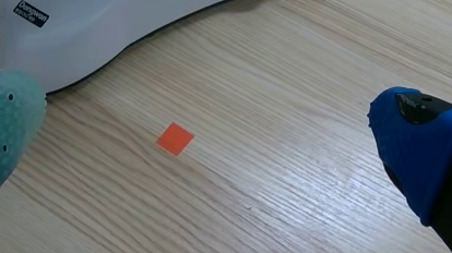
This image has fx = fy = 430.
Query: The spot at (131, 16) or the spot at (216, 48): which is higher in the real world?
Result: spot at (131, 16)
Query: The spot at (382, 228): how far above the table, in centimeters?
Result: 0.0
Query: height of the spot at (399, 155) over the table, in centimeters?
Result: 18.7
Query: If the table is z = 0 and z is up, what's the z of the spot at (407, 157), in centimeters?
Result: 18.9
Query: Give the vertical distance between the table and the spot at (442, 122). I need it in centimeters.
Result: 20.4
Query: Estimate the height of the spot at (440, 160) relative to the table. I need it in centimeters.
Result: 19.9
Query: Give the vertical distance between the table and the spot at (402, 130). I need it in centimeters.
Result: 19.1
